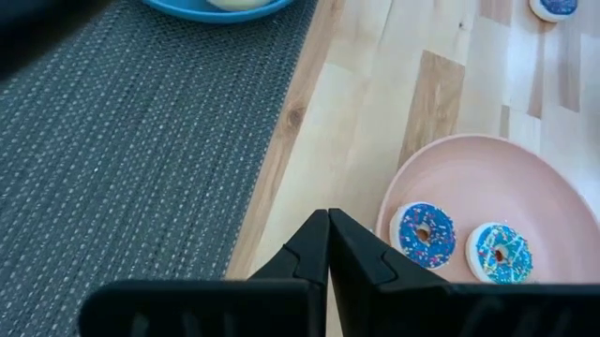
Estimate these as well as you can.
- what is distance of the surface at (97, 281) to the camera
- The depth is 19.2 centimeters.
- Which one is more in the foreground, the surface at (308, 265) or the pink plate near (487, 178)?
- The surface at (308, 265) sits closer.
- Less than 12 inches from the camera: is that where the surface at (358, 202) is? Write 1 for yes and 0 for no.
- 1
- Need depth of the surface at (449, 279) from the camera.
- Somewhere near 22.7 centimeters.
